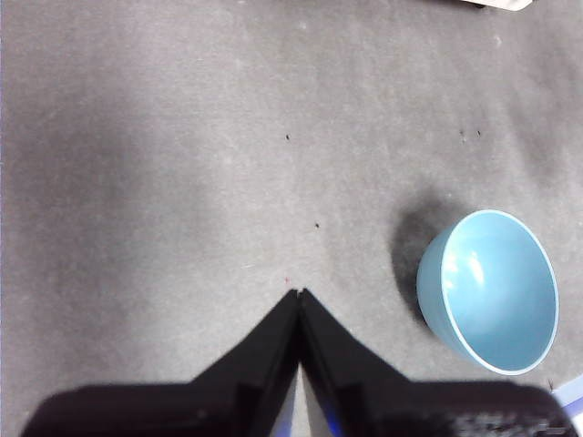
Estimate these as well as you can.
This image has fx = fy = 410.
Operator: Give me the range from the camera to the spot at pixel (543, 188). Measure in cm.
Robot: It's roughly 44.8 centimeters from the lens.
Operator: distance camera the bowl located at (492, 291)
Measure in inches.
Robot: Maybe 14.4 inches.
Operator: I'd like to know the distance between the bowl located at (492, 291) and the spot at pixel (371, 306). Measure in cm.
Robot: They're about 12.2 centimeters apart.
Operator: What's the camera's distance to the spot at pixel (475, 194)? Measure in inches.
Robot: Somewhere near 15.8 inches.
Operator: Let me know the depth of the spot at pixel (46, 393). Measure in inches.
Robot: Around 8.8 inches.
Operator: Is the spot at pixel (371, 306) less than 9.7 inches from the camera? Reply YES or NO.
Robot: NO
